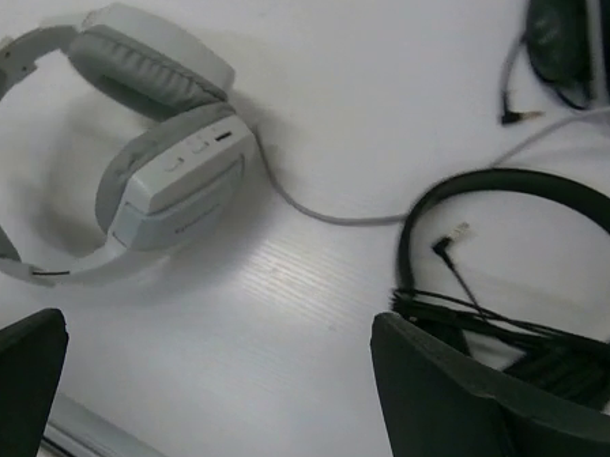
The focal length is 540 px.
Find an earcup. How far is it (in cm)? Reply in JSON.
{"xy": [159, 139], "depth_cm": 32.3}
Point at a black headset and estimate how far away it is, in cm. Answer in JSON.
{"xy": [576, 367], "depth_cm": 28.1}
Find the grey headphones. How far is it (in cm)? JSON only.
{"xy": [165, 191], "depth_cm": 30.7}
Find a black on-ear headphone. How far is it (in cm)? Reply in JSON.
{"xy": [556, 37], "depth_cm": 33.5}
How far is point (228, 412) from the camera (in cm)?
38.5
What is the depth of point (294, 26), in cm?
42.9
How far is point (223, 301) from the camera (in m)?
0.401
